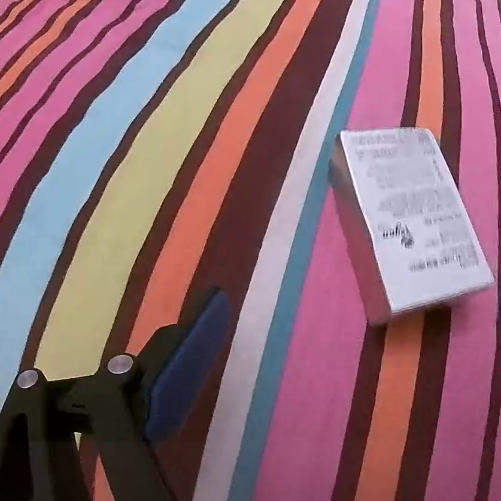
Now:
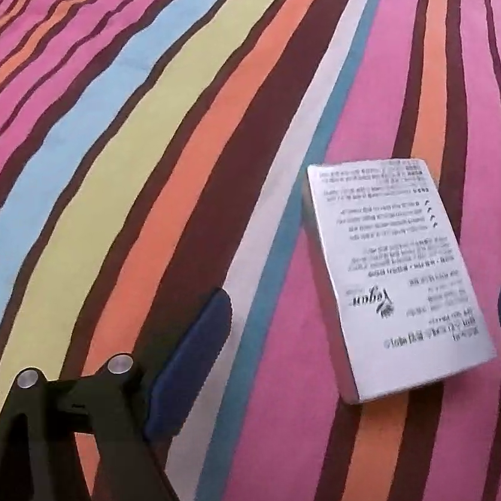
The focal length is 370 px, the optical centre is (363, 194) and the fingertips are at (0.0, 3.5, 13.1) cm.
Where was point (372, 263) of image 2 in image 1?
[395, 207]
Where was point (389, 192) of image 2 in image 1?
[405, 153]
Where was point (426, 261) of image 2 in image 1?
[436, 206]
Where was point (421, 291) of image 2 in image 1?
[434, 228]
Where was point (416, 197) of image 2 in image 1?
[426, 158]
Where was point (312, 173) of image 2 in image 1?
[344, 137]
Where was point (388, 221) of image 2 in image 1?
[405, 175]
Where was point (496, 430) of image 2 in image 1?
[495, 356]
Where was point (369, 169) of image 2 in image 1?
[389, 135]
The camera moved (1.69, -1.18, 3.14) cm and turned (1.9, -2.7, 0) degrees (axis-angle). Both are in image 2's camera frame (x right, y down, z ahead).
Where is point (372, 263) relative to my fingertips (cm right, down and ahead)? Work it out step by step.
Match in image 1: (395, 207)
Lens distortion: small
Corrected for the turn = (395, 207) rotated by (-1.9, 2.7, 0) degrees = (413, 219)
Parallax in y = 219 − 263 = -44 px
Pixels from centre = 219 − 194 = 25 px
Depth = (focal length × move down − pixels from centre × move ahead) ÷ parallax = (370 × (-1.18) − 25 × 3.14) ÷ (-44) = (-436.6 − 78.5) ÷ (-44) = -515.1 ÷ (-44) = 11.7 cm
Right of the camera = (x − centre x) × depth ÷ focal length = (372 − 363) × 11.7 ÷ 370 = 0.3 cm
Down from the camera = (y − centre y) × depth ÷ focal length = (263 − 194) × 11.7 ÷ 370 = 2.2 cm
From the fingertips = (right, down, depth) − fingertips = (0.3, 2.2, 11.7) − (0.0, 3.5, 13.1) = (0.3, -1.3, -1.4) cm
Is that point where the fingertips would close? maybe
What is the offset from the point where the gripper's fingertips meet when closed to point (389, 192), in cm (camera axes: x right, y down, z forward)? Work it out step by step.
Match in image 1: (405, 153)
Lens distortion: small
Corrected for the turn = (405, 153) rotated by (-1.9, 2.7, 0) degrees = (423, 165)
Parallax in x = 423 − 389 = 34 px
Pixels from centre = 423 − 363 = 60 px
Depth = (focal length × move right − pixels from centre × move ahead) ÷ parallax = (370 × 1.69 − 60 × 3.14) ÷ 34 = (625.3 − 188.4) ÷ 34 = 436.9 ÷ 34 = 12.8 cm
Right of the camera = (x − centre x) × depth ÷ focal length = (389 − 363) × 12.8 ÷ 370 = 0.9 cm
Down from the camera = (y − centre y) × depth ÷ focal length = (192 − 194) × 12.8 ÷ 370 = -0.1 cm
From the fingertips = (right, down, depth) − fingertips = (0.9, -0.1, 12.8) − (0.0, 3.5, 13.1) = (0.9, -3.6, -0.3) cm
Is that point where the fingertips would close? no
